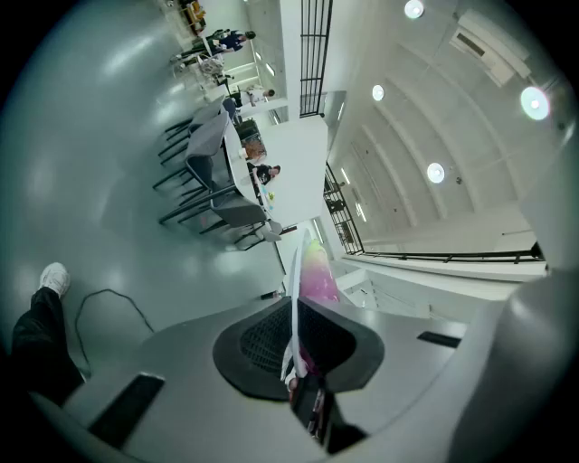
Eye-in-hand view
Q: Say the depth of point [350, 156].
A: 7.32 metres
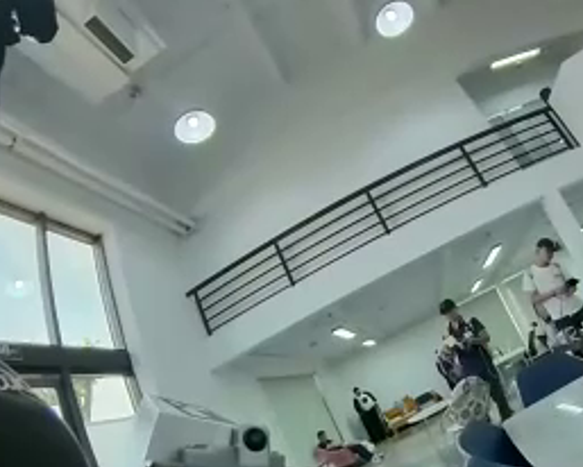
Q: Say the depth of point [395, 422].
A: 6.17 metres
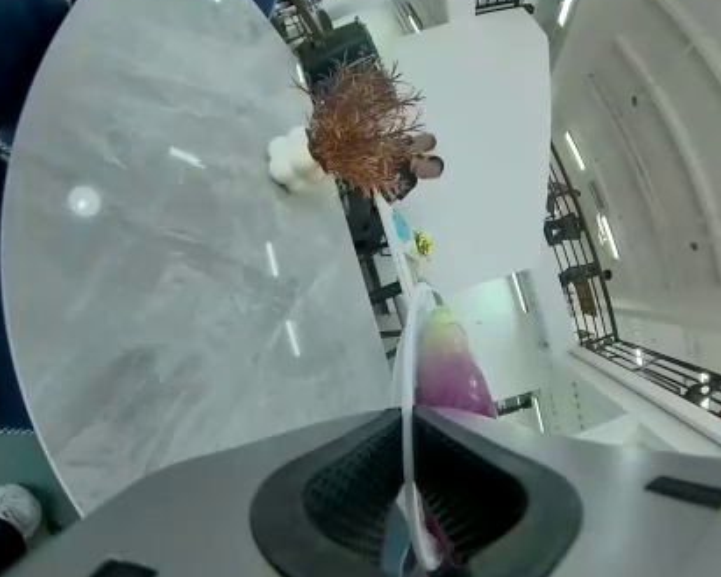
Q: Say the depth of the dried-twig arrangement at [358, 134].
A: 0.37 metres
